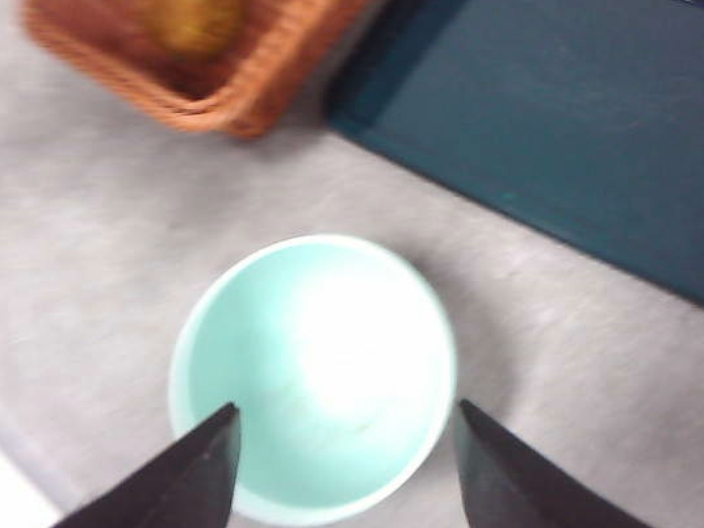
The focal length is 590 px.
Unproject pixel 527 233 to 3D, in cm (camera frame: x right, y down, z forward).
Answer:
(8.8, -1.6, 30.1)

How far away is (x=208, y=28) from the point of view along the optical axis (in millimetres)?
355

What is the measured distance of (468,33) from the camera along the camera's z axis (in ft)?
1.152

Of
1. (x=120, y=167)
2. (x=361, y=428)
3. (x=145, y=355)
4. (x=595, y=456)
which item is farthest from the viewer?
(x=120, y=167)

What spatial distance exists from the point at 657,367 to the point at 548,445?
0.194 feet

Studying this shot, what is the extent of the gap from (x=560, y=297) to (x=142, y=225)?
0.245 meters

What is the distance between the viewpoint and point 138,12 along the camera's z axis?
0.420m

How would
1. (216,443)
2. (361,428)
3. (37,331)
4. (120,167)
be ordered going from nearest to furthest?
(216,443) → (361,428) → (37,331) → (120,167)

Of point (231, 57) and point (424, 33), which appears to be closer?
point (424, 33)

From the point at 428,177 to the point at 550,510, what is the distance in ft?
0.844

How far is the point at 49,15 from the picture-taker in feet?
1.263

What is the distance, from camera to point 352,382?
0.294m

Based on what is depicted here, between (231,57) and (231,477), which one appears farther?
(231,57)

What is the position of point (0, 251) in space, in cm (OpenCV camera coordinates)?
(-22.8, -0.8, 38.4)

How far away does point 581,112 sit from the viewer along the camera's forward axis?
314mm

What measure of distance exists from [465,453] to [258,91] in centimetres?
24.3

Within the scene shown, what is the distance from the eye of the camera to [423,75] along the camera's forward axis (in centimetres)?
34.8

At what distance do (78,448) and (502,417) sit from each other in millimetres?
225

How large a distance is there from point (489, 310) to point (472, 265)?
2.5 centimetres

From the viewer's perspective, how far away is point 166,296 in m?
0.341

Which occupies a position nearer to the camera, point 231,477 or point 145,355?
point 231,477

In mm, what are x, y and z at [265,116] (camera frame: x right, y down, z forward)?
(-51, -87, 350)

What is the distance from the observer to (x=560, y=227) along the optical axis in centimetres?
29.1
